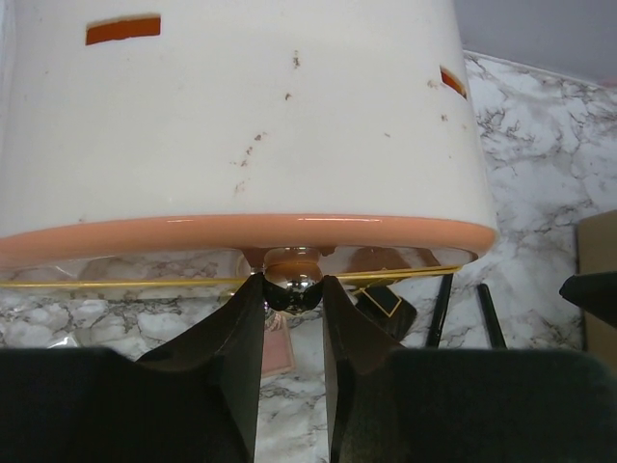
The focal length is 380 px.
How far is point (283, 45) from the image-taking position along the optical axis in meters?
0.11

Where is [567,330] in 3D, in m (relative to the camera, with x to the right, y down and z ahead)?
(0.316, 0.116, 0.462)

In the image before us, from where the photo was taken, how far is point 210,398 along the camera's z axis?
64 mm

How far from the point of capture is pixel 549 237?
481 mm

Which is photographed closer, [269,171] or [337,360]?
[337,360]

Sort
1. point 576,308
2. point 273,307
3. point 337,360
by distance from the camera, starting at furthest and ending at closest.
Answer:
point 576,308 → point 273,307 → point 337,360

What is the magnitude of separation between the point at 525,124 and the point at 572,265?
0.20 metres

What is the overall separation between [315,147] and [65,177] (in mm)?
65

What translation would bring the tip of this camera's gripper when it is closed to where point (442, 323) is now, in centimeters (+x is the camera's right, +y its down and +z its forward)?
(14.5, 7.3, 24.7)

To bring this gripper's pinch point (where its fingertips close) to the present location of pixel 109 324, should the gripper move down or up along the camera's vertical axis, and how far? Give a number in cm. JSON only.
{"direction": "down", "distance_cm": 5.2}

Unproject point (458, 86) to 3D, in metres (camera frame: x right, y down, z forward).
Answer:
(0.055, -0.056, 0.141)

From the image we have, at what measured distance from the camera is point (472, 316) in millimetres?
419

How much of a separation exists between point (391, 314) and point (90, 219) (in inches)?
12.62

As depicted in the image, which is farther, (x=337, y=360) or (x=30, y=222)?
(x=30, y=222)

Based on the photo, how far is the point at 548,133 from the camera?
52.0 centimetres

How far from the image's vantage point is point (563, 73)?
0.56m

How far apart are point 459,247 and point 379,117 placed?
0.170ft

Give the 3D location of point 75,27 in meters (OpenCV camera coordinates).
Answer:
(-0.068, -0.060, 0.107)

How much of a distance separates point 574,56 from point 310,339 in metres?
0.54

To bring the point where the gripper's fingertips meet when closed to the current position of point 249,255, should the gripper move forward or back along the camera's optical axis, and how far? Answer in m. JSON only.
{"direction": "back", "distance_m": 0.032}

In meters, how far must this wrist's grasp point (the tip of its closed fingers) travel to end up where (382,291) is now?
0.23

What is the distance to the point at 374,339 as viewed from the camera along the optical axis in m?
0.08

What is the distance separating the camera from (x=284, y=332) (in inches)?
13.37

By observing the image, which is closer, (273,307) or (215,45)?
(215,45)

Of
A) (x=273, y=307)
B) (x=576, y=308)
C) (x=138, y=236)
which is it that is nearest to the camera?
(x=138, y=236)

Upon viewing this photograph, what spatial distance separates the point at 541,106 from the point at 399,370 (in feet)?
2.01

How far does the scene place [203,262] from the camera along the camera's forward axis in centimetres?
12.5
